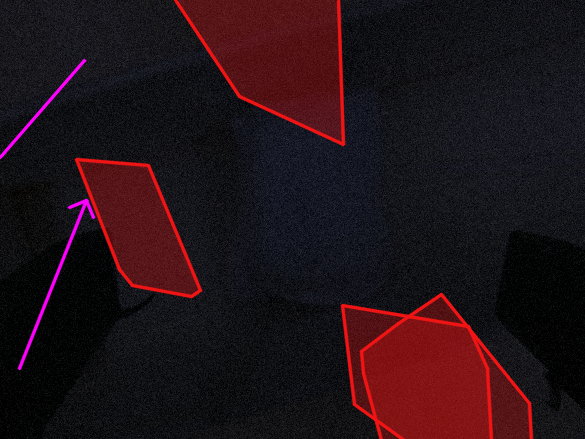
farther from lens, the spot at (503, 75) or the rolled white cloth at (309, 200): The spot at (503, 75)
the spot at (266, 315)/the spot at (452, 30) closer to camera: The spot at (452, 30)
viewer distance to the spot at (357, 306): 18 cm
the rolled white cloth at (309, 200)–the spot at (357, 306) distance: 6 cm
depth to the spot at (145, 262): 20 cm
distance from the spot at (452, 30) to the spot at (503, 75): 9 cm
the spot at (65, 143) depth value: 14 cm
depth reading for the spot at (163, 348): 20 cm
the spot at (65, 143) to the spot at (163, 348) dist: 11 cm
